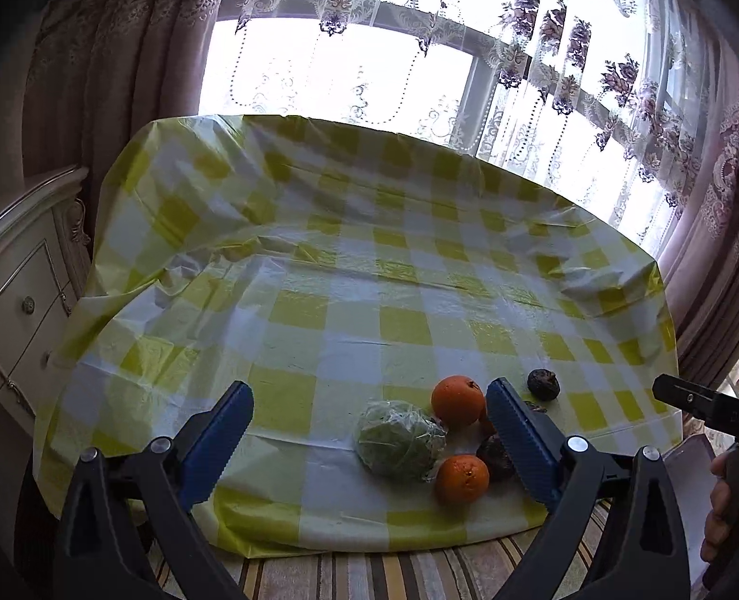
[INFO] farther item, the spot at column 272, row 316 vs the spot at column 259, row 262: The spot at column 259, row 262
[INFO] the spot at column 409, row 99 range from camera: 53.4 cm
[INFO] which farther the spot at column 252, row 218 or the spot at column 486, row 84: The spot at column 486, row 84
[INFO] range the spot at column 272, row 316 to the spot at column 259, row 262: 10.1 cm
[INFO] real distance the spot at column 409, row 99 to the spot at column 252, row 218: 42.8 cm
